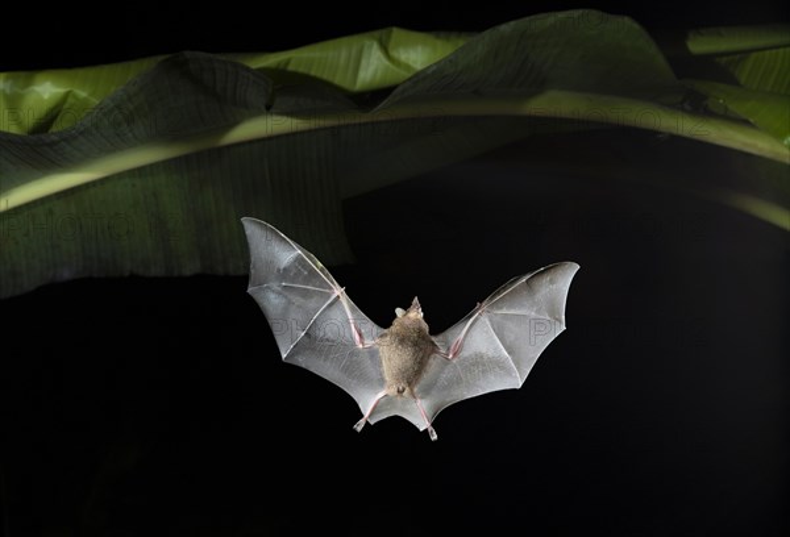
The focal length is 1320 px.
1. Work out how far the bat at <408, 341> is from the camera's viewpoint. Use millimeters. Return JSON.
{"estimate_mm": 753}
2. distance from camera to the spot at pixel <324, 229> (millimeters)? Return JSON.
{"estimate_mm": 851}
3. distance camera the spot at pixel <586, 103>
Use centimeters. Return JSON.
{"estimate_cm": 84.2}
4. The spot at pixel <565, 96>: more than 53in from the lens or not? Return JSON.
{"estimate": false}
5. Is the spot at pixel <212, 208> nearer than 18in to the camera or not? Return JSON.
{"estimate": false}
